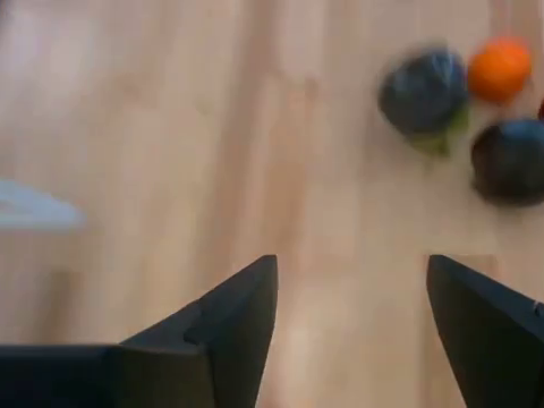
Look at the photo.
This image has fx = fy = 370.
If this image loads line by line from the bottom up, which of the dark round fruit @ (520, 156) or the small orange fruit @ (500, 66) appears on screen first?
the dark round fruit

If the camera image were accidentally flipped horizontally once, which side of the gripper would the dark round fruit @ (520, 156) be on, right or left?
left

